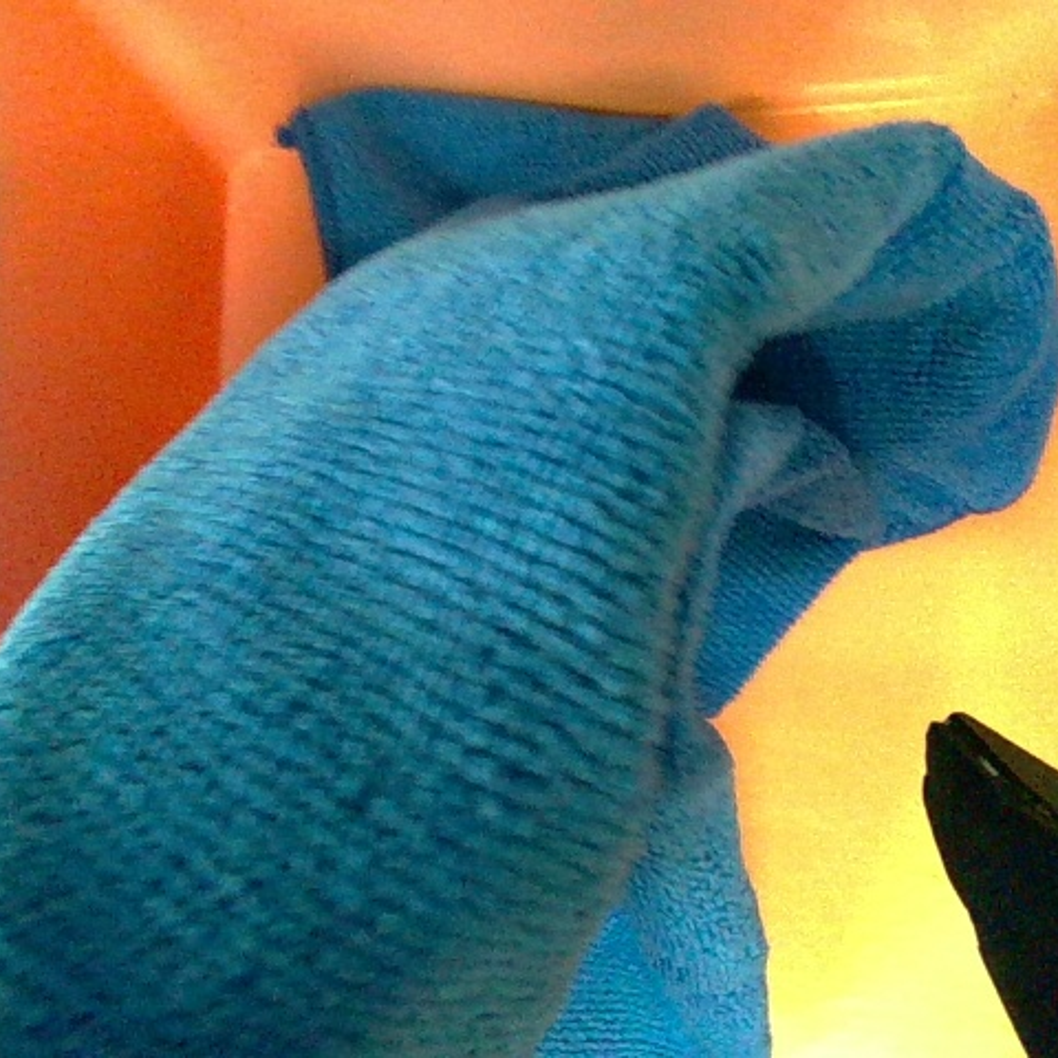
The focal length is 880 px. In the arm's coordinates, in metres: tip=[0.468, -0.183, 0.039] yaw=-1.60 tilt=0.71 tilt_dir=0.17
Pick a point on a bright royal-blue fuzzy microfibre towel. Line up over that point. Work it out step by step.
Bright royal-blue fuzzy microfibre towel: pixel (433, 664)
Spot straight below the gripper: (584, 714)
Error right in the image ≈ -0.005 m
Error up in the image ≈ 0.008 m
Image right, in the arm's axes = (cos(yaw), sin(yaw)) = (cos(-1.60), sin(-1.60)) = (-0.029, -1.000)
Image up, in the arm's axes = (-sin(yaw), cos(yaw)) = (1.000, -0.029)
Move = error right × image right + error up × image up = -0.005 × (-0.029, -1.000) + 0.008 × (1.000, -0.029) = (0.008, 0.005) m
Target = tip + move = (0.468, -0.183) + (0.008, 0.005) = (0.476, -0.178) m
Distance to move = √(0.008² + 0.005²) = 0.009 m
Lined up already (within 0.02 m)? 0.009 < 0.02, so yes
